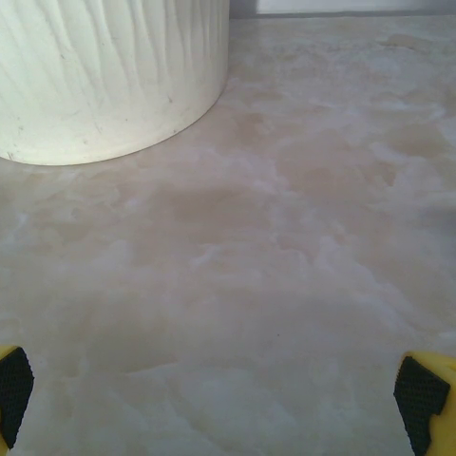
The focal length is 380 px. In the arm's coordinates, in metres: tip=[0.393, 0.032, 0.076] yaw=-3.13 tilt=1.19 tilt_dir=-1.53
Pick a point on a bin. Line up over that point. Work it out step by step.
Bin: pixel (82, 76)
Where the gripper would land: (219, 433)
Error right in the picture ~ -0.071 m
Error up in the picture ~ 0.161 m
Picture right, in the arm's axes = (cos(yaw), sin(yaw)) = (cos(-3.13), sin(-3.13)) = (-1.000, -0.012)
Picture up, in the arm's axes = (-sin(yaw), cos(yaw)) = (0.012, -1.000)
Move = error right * picture right + error up * picture up = -0.071 * (-1.000, -0.012) + 0.161 * (0.012, -1.000) = (0.073, -0.160) m
Target = tip + move = (0.393, 0.032) + (0.073, -0.160) = (0.466, -0.128) m
Length of the move = sqrt(0.073**2 + (-0.160)**2) = 0.176 m
Lined up before the move (within 0.02 m)? 0.176 >= 0.02, so no
